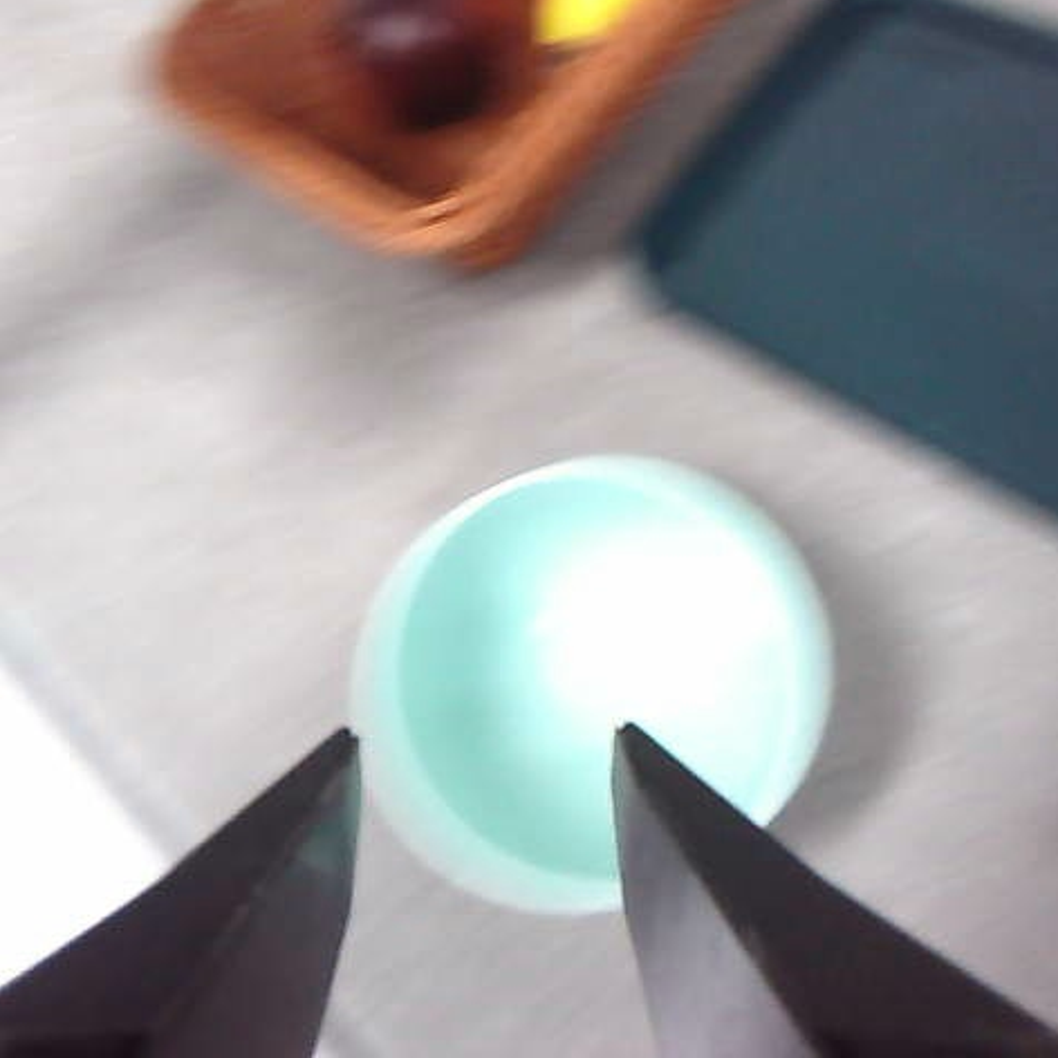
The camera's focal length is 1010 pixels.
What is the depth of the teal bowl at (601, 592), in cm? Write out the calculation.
Real size ≈ 15.5 cm
Edge pixels: (376, 797), (799, 557)
Size in the image = √((799 − 376)² + (797 − 557)²) = 486 px
Depth = focal length × real size / size in the image = 1010 × 15.5 / 486 = 32.2 cm
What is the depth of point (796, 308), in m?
0.344
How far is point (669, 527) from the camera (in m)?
0.325
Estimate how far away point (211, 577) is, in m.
0.381
